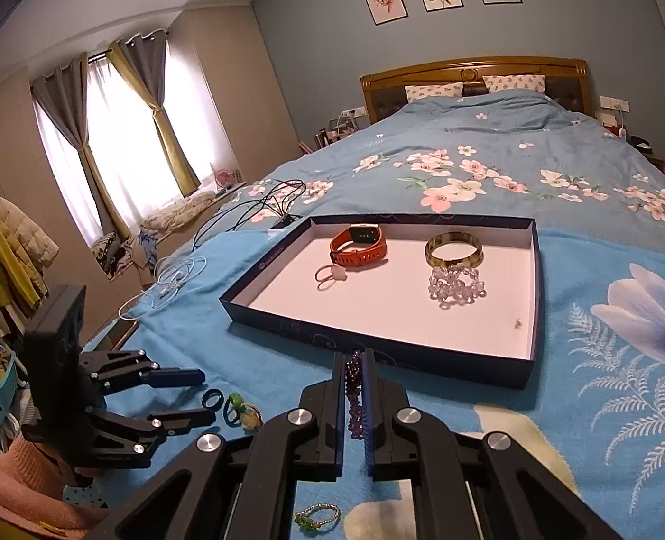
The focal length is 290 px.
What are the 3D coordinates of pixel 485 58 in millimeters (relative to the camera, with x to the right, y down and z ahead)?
(1038, -1532, 1436)

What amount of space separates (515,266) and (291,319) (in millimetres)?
216

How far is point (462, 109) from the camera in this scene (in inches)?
57.38

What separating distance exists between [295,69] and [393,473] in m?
3.103

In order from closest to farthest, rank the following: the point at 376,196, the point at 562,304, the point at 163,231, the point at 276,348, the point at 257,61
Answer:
1. the point at 562,304
2. the point at 276,348
3. the point at 376,196
4. the point at 163,231
5. the point at 257,61

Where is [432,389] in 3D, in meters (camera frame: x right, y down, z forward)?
(0.067, 0.079, 0.175)

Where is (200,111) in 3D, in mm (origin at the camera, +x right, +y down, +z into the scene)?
(-1236, -1479, 2214)

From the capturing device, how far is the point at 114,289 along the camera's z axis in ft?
5.359

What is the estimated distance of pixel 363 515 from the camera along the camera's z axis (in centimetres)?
11.8

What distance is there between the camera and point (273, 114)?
101.74 inches

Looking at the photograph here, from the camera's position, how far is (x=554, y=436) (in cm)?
11.2

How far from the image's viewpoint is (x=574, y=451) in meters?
0.097

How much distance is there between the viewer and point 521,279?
0.742 ft

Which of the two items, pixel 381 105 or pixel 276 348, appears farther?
pixel 381 105

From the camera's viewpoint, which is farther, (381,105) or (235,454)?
(381,105)

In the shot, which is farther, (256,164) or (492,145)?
(256,164)

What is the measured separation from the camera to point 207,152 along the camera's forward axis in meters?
2.488

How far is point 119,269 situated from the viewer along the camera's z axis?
1681mm

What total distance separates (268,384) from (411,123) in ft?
5.549

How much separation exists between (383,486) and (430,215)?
276 mm

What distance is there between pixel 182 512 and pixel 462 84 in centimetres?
227.3

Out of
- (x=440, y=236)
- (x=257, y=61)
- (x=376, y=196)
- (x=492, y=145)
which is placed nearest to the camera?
(x=440, y=236)

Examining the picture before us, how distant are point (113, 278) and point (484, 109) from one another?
2.641m
